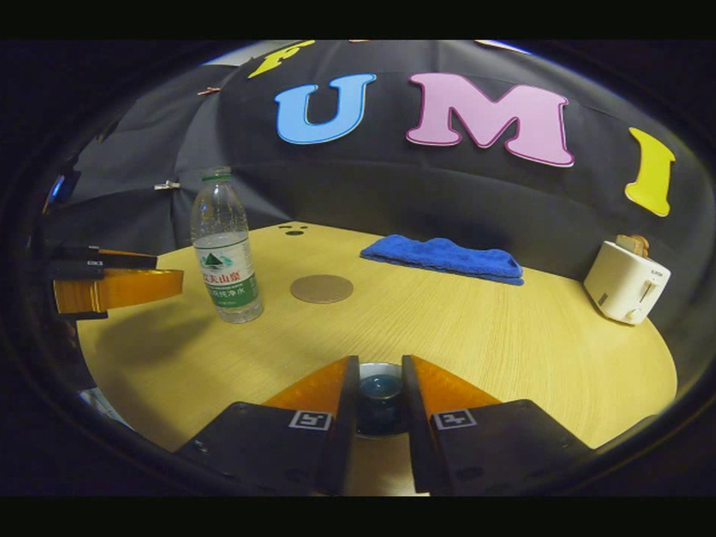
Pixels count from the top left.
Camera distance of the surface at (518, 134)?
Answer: 36.2 centimeters.
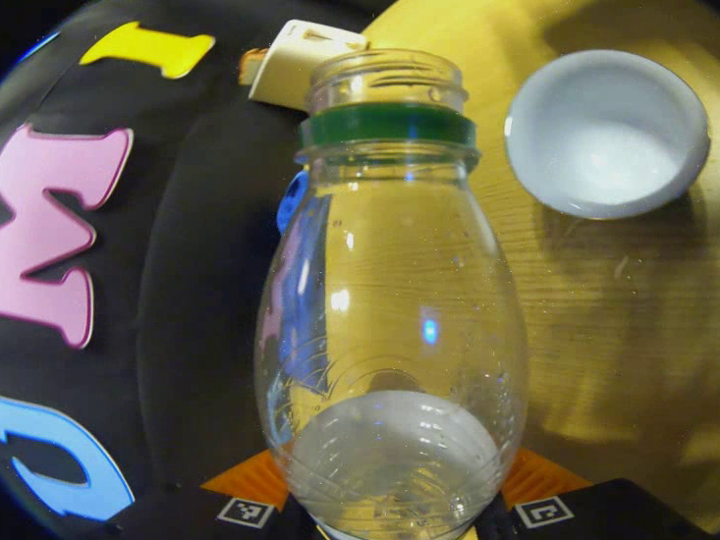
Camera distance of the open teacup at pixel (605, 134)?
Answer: 11.4 centimeters.
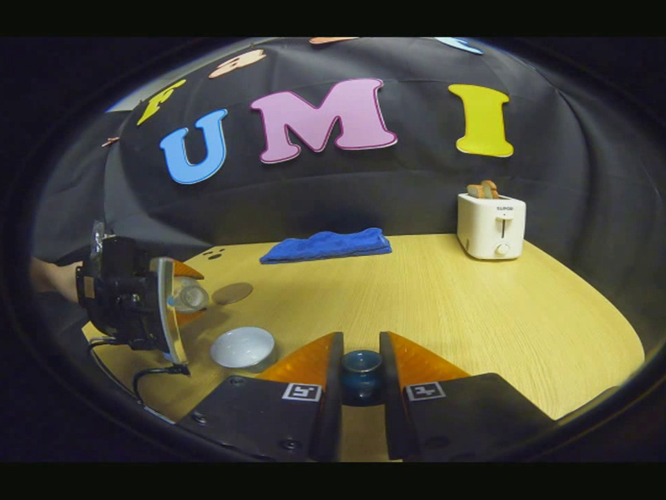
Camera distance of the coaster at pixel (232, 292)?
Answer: 50.6 centimeters.
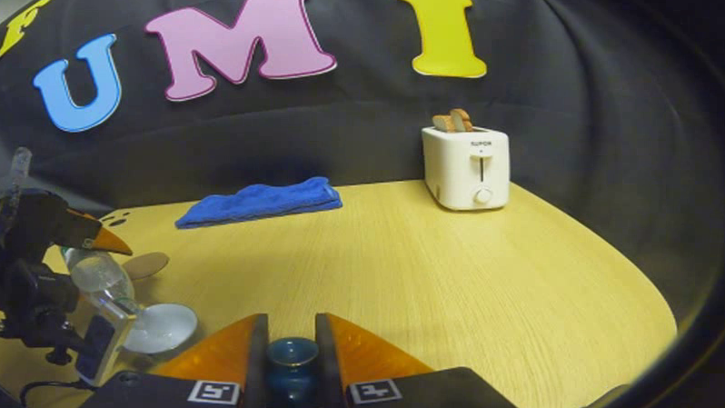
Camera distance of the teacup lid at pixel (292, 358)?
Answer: 9.9 centimeters.
